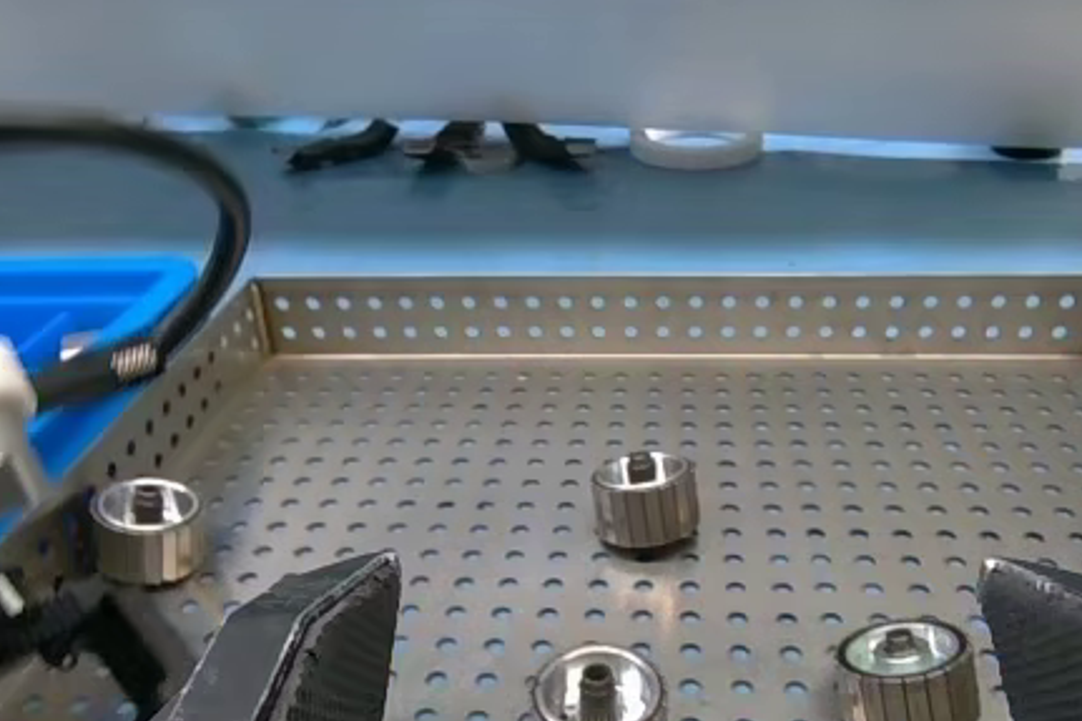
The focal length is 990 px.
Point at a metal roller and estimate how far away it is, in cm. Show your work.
Position in the image: (905, 674)
Edges: (838, 696), (975, 677)
Size in the image = sqrt((975 - 838)^2 + (696 - 677)^2) = 138 px
Real size ≈ 3.5 cm
Distance from the camera = focal length * real size / size in the image = 990 * 3.5 / 138 = 25.1 cm
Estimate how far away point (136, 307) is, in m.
0.406
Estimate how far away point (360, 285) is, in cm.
46.8
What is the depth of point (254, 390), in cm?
45.3
